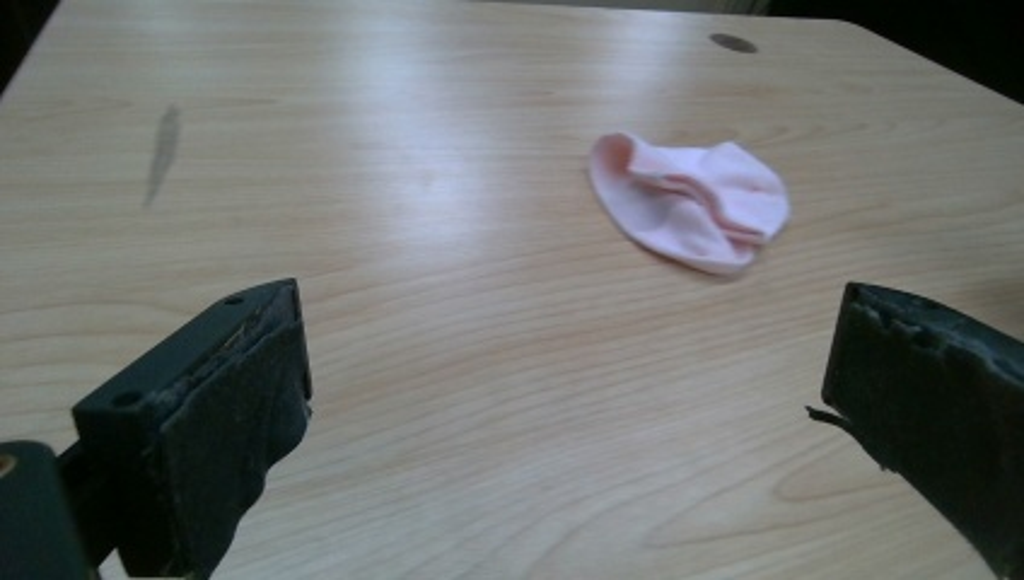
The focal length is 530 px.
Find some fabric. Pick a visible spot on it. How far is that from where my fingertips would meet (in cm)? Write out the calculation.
Where the fingertips would meet: pixel (556, 325), depth ≈ 11.4 cm
Fabric: pixel (694, 199), depth ≈ 25.3 cm
Forward = object depth − fingertip depth = 25.3 − 11.4 = 13.9 cm
Right of the fingertips ≈ 7.8 cm
Down from the fingertips ≈ -5.1 cm
Straight-line distance = √(forward² + right² + down²) = √(13.9² + 7.8² + (-5.1)²) = 16.7 cm
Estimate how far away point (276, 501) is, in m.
0.14
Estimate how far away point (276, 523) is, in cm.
13.9
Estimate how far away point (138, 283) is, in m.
0.19
